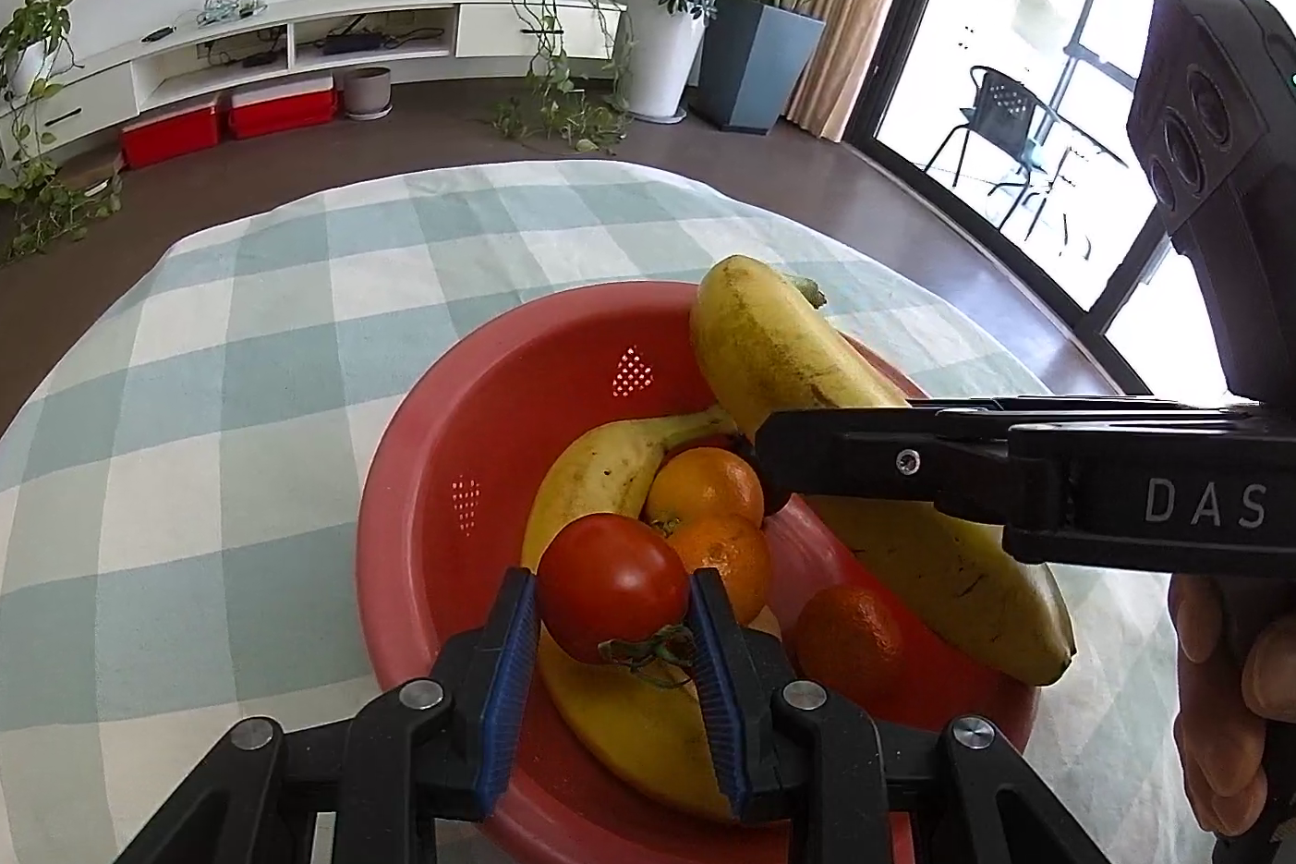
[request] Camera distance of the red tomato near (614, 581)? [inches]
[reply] about 4.2 inches
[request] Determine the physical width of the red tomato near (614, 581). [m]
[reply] about 0.030 metres
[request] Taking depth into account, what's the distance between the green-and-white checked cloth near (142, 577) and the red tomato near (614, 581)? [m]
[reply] about 0.162 metres
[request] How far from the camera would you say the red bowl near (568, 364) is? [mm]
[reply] about 183 millimetres
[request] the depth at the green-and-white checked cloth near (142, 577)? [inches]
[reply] about 5.5 inches
